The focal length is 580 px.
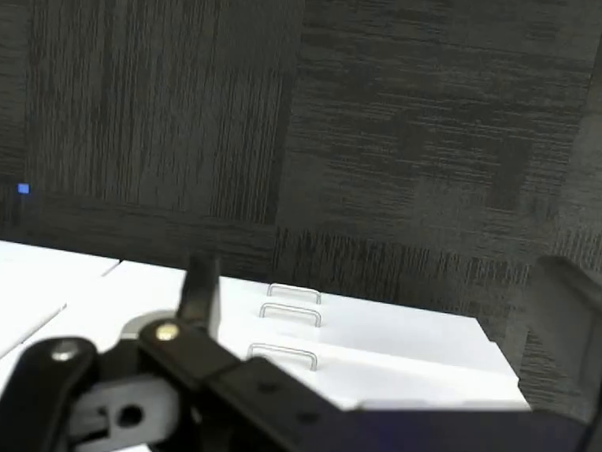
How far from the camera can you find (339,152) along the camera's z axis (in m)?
1.347

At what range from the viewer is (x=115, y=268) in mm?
1249

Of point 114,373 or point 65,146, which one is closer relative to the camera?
point 114,373

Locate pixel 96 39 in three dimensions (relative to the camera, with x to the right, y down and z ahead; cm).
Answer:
(-47.4, -43.3, 131.2)

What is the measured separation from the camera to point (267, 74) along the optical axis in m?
1.311

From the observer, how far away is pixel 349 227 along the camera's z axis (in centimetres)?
138.8

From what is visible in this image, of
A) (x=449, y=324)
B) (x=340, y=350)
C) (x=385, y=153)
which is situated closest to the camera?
(x=340, y=350)

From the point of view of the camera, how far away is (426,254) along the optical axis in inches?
54.83

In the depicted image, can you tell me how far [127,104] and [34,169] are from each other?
29.4 centimetres

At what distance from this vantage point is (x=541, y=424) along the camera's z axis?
9.6 centimetres

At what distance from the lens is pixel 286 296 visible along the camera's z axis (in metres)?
1.195

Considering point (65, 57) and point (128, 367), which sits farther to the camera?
point (65, 57)

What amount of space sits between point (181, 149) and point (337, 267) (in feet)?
1.542

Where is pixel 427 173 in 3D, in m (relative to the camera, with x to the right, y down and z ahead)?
(0.290, -0.122, 1.349)

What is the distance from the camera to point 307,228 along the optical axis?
1.393 meters

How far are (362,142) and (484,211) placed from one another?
32.5cm

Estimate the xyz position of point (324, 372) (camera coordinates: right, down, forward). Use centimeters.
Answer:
(3.5, 22.9, 91.0)

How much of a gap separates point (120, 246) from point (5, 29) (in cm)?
57.7

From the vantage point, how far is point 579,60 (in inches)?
50.08

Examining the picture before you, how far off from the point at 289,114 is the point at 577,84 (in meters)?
0.629

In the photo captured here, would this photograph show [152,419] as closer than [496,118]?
Yes

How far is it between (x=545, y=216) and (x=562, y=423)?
136.3cm

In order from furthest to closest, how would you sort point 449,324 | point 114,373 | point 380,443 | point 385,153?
point 385,153, point 449,324, point 114,373, point 380,443
